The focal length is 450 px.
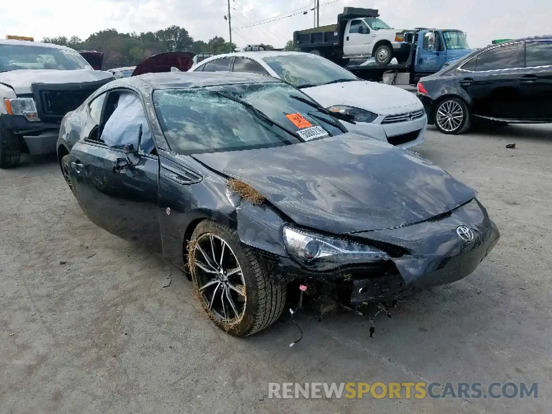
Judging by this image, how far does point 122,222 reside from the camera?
3451 millimetres

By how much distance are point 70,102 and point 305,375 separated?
6.09 meters

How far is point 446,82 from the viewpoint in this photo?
8.25m

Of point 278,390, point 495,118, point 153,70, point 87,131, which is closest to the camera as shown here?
point 278,390

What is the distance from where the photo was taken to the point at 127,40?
57188mm

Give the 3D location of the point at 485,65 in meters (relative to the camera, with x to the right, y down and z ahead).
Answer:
(3.67, -2.48, 7.93)

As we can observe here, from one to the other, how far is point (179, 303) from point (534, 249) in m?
2.87

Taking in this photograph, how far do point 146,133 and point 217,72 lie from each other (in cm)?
128

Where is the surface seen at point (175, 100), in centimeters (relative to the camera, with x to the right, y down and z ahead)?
(-75, -79, 338)

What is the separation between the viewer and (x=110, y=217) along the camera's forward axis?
3.58 m

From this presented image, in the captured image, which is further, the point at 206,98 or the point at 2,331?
the point at 206,98

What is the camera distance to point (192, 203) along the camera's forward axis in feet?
8.90

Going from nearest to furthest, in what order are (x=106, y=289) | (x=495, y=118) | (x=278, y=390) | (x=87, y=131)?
(x=278, y=390) → (x=106, y=289) → (x=87, y=131) → (x=495, y=118)

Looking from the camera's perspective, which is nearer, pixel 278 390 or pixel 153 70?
pixel 278 390

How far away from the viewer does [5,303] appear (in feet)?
10.6

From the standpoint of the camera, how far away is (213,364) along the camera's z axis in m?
2.53

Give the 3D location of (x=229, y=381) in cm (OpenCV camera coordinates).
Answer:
(-25, 93, 239)

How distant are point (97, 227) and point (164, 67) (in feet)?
31.0

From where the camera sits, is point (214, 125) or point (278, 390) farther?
point (214, 125)

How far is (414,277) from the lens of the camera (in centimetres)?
219

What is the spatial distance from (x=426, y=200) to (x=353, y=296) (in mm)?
764

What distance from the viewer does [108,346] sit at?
2.72 metres

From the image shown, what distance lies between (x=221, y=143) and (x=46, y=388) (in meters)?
1.78
